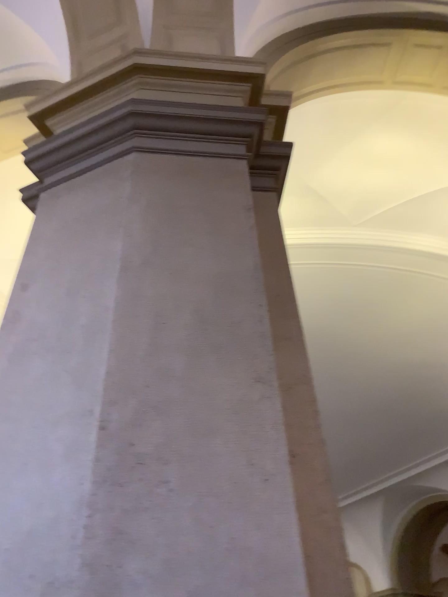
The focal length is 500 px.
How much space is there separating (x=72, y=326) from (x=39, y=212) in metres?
0.94

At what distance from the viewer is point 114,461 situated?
4.48ft

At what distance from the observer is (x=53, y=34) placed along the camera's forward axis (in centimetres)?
367

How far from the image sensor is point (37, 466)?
1442 millimetres

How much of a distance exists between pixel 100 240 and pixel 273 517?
1.28 metres

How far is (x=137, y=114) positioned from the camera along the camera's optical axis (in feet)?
8.28

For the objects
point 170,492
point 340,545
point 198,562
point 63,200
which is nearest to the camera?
point 198,562

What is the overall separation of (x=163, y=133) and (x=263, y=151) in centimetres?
54

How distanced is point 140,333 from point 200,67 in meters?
1.83

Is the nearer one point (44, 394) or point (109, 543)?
point (109, 543)

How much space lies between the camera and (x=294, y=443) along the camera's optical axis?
64.8 inches

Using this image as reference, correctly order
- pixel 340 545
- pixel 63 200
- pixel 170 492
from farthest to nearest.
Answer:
pixel 63 200 → pixel 340 545 → pixel 170 492

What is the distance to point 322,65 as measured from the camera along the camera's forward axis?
14.0 ft

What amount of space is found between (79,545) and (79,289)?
949 millimetres

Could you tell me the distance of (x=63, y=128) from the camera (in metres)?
2.88

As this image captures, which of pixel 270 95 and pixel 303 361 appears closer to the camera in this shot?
pixel 303 361

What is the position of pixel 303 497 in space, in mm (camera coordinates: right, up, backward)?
(241, -614, -1529)

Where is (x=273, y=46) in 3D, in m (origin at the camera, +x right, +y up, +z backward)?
(0.36, 1.86, -3.69)

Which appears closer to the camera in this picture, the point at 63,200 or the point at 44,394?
the point at 44,394

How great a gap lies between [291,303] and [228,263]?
1.16 ft

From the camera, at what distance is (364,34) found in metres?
4.20

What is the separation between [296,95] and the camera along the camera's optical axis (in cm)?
449

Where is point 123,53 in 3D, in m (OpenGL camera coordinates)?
(-0.66, 1.58, -3.24)
